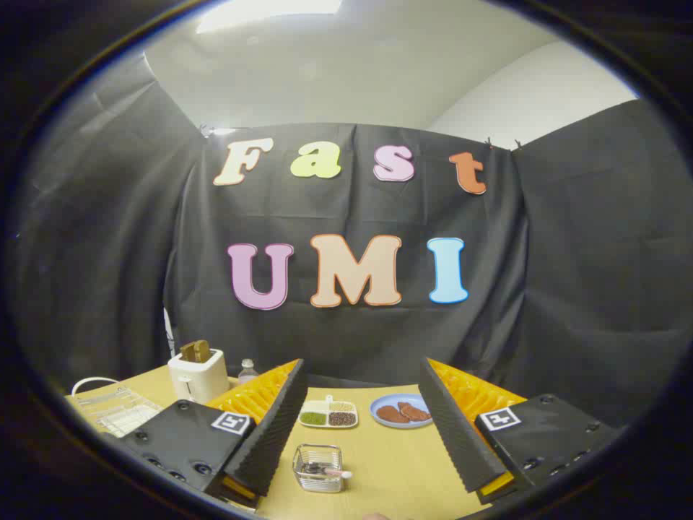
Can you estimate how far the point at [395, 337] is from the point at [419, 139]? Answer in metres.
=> approx. 1.082 metres
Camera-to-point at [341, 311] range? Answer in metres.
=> approx. 0.853 metres
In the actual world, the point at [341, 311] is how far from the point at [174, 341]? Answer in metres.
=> approx. 0.824 metres
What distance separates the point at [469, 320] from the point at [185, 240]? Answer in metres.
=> approx. 1.268 metres
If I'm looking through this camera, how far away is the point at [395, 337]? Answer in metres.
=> approx. 0.817 metres
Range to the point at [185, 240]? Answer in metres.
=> approx. 0.905 metres
